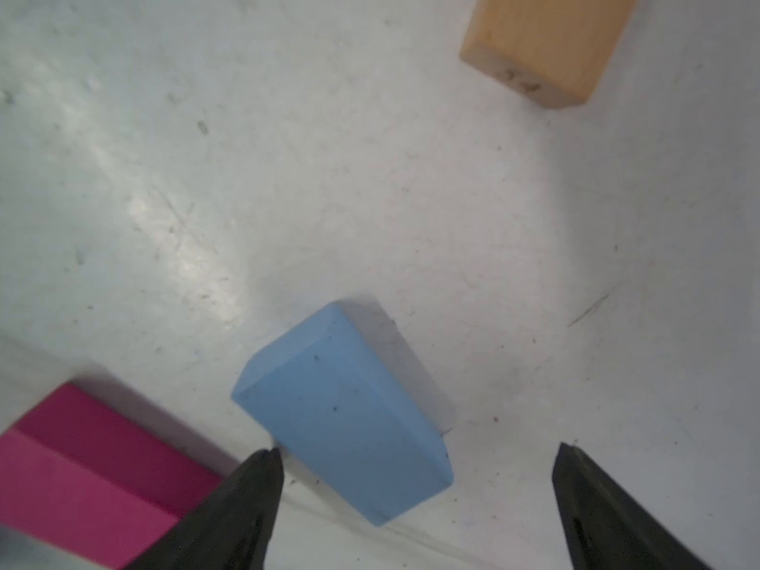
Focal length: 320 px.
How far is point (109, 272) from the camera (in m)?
0.07
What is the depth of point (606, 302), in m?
0.10
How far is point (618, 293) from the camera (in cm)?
9.6
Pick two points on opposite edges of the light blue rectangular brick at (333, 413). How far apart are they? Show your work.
True size: about 6.2 cm
Edges: (276, 340), (408, 509)
Apparent size = sqrt((408 - 276)^2 + (509 - 340)^2) = 214 px
